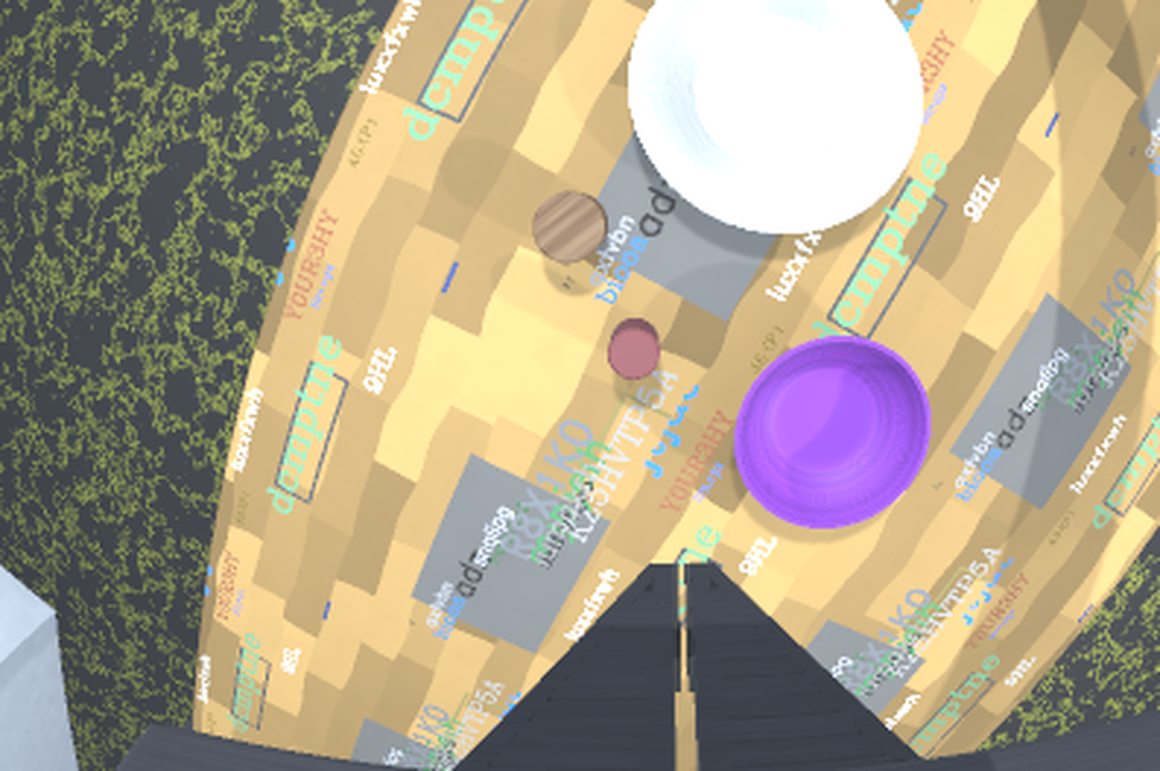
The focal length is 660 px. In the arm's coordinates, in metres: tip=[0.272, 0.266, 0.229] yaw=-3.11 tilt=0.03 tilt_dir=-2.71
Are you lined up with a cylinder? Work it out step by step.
Cylinder: at (635, 348)
Going straight down, the gripper lands at: (660, 314)
Error right in the picture ≈ -0.013 m
Error up in the picture ≈ -0.012 m
Picture right, in the arm's axes = (cos(yaw), sin(yaw)) = (cos(-3.11), sin(-3.11)) = (-1.000, -0.032)
Picture up, in the arm's axes = (-sin(yaw), cos(yaw)) = (0.032, -1.000)
Move = error right · picture right + error up · picture up = -0.013 · (-1.000, -0.032) + (-0.012) · (0.032, -1.000) = (0.013, 0.012) m
New position = tip + move = (0.272, 0.266) + (0.013, 0.012) = (0.285, 0.278) m
Distance to move = √(0.013² + 0.012²) = 0.018 m
Lined up (within 0.02 m)? 0.018 < 0.02, so yes
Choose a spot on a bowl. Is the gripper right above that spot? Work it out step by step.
Bowl: at (831, 433)
Going straight down, the gripper lands at: (660, 314)
Error right in the picture ≈ 0.098 m
Error up in the picture ≈ -0.072 m
Picture right, in the arm's axes = (cos(yaw), sin(yaw)) = (cos(-3.11), sin(-3.11)) = (-1.000, -0.032)
Picture up, in the arm's axes = (-sin(yaw), cos(yaw)) = (0.032, -1.000)
Move = error right · picture right + error up · picture up = 0.098 · (-1.000, -0.032) + (-0.072) · (0.032, -1.000) = (-0.100, 0.069) m
New position = tip + move = (0.272, 0.266) + (-0.100, 0.069) = (0.172, 0.335) m
Distance to move = √((-0.100)² + 0.069²) = 0.121 m
Lined up (within 0.02 m)? 0.121 ≥ 0.02, so no
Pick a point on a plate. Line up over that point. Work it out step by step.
Plate: at (775, 91)
Going straight down, the gripper lands at: (660, 314)
Error right in the picture ≈ 0.064 m
Error up in the picture ≈ 0.121 m
Picture right, in the arm's axes = (cos(yaw), sin(yaw)) = (cos(-3.11), sin(-3.11)) = (-1.000, -0.032)
Picture up, in the arm's axes = (-sin(yaw), cos(yaw)) = (0.032, -1.000)
Move = error right · picture right + error up · picture up = 0.064 · (-1.000, -0.032) + 0.121 · (0.032, -1.000) = (-0.060, -0.123) m
New position = tip + move = (0.272, 0.266) + (-0.060, -0.123) = (0.212, 0.143) m
Distance to move = √((-0.060)² + (-0.123)²) = 0.137 m
Lined up before moving (within 0.02 m)? 0.137 ≥ 0.02, so no
